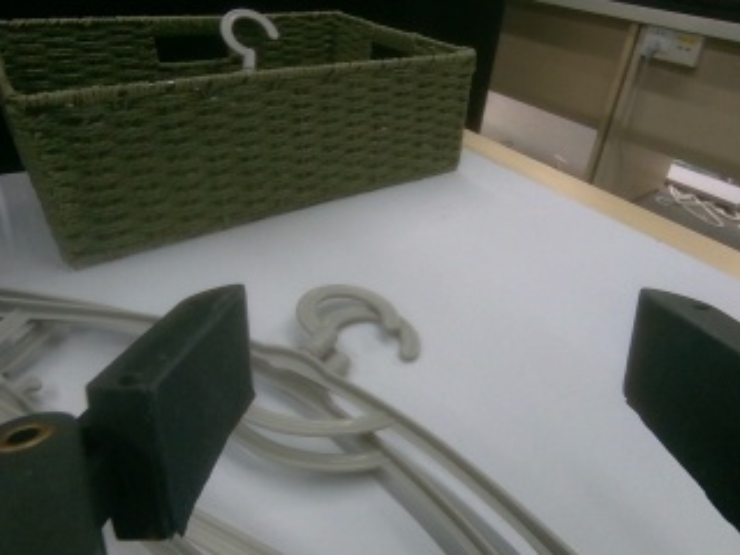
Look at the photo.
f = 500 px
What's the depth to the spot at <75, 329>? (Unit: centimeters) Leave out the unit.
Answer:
31
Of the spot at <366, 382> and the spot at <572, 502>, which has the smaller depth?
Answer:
spot at <572, 502>
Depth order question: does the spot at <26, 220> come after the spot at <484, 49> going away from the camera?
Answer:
nope
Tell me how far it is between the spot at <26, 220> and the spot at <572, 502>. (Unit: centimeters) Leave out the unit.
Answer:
44
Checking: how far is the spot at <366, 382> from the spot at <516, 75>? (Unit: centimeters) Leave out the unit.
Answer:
197
